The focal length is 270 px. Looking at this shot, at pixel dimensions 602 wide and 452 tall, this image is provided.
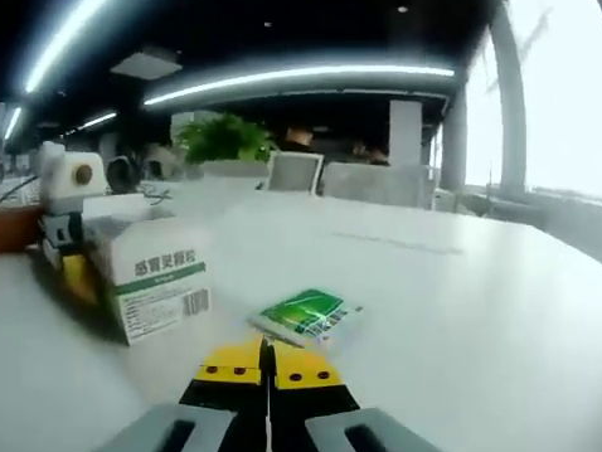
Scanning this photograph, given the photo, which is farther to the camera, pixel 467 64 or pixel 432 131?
pixel 432 131

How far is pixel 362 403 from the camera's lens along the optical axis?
11.7cm

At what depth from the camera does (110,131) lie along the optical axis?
3806mm

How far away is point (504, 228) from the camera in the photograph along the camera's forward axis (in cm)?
68.1

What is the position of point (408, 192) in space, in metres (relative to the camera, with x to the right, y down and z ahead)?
(0.482, -0.146, 1.114)

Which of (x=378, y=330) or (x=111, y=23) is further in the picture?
(x=111, y=23)

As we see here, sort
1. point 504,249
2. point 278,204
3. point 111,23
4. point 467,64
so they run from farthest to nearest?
point 467,64 > point 111,23 > point 278,204 > point 504,249

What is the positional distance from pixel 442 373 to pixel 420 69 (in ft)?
14.183

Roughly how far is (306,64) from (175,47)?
1.921m

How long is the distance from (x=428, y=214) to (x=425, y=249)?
1.609ft

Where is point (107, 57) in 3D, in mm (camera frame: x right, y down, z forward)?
(-2660, -2363, 2411)

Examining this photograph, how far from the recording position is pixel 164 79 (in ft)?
11.306

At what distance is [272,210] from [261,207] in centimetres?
7.8

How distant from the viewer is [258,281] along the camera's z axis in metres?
0.271

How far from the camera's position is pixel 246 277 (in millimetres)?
276

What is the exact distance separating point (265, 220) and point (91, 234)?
435mm

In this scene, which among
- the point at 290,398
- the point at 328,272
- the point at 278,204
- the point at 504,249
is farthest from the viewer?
the point at 278,204

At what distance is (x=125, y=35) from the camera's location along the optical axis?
6.943 ft

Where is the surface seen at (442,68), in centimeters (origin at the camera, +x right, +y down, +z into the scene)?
(224.5, -236.0, 314.1)

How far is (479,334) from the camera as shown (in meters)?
0.173

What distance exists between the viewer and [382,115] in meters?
4.450

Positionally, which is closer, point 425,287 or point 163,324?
point 163,324

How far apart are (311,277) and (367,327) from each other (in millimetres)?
108
